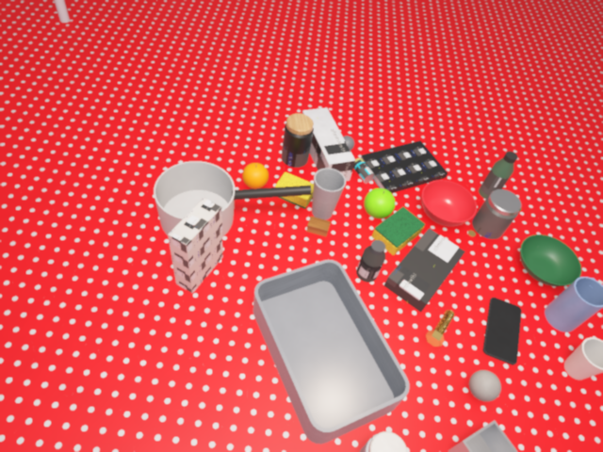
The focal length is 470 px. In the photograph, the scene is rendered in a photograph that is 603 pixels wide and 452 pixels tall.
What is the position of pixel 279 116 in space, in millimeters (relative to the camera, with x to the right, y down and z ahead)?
(-63, -313, 1342)

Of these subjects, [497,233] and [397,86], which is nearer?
[497,233]

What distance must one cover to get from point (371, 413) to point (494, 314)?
1.292ft

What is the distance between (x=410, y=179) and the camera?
1.220 metres

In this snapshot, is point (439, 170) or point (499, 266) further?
point (439, 170)

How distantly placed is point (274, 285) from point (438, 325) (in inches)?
13.63

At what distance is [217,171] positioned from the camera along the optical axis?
107.1 cm

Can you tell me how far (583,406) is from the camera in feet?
3.004

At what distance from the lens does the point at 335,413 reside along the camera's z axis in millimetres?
847

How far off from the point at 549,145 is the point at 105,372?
1334 mm

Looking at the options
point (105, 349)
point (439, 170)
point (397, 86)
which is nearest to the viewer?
point (105, 349)

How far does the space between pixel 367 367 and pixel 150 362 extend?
41.0 centimetres

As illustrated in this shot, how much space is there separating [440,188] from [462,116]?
0.377 metres

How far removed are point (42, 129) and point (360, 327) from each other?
93.3 cm

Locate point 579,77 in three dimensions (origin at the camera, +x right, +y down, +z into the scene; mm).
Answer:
(991, -528, 1673)

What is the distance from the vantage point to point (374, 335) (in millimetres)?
889

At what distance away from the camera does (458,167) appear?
4.268 feet

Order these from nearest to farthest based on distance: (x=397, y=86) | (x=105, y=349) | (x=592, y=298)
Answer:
1. (x=105, y=349)
2. (x=592, y=298)
3. (x=397, y=86)

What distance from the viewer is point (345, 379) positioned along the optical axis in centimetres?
88.8

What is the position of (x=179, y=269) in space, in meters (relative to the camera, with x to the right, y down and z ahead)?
(-0.238, 0.085, 0.915)

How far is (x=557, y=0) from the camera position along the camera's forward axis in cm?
204.9

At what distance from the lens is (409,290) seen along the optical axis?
0.985m
